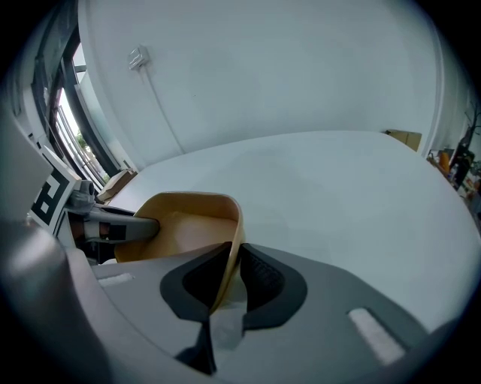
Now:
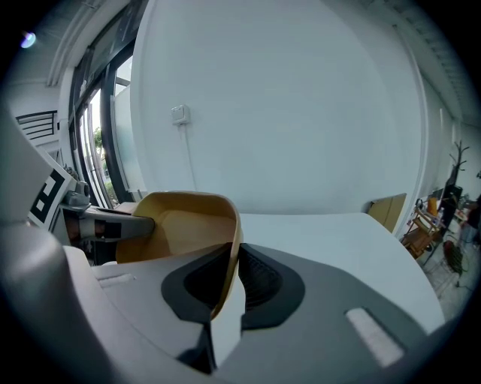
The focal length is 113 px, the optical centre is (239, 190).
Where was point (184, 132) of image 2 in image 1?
[145, 73]
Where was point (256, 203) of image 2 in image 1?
[246, 132]
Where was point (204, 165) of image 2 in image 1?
[174, 100]
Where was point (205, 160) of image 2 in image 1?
[173, 93]
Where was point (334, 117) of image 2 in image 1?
out of view
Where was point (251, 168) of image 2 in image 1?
[230, 86]
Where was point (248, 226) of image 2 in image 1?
[235, 153]
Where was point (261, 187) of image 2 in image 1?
[249, 109]
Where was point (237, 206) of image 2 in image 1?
[223, 141]
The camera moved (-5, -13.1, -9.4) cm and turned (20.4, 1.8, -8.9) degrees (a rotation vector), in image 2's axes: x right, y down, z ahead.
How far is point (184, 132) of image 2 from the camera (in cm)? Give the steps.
In image 1: (145, 73)
Lens distortion: too large to triangulate
Estimated depth ≈ 48.7 cm
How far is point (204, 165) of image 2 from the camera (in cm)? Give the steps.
In image 1: (174, 100)
Lens distortion: too large to triangulate
Estimated depth ≈ 53.8 cm
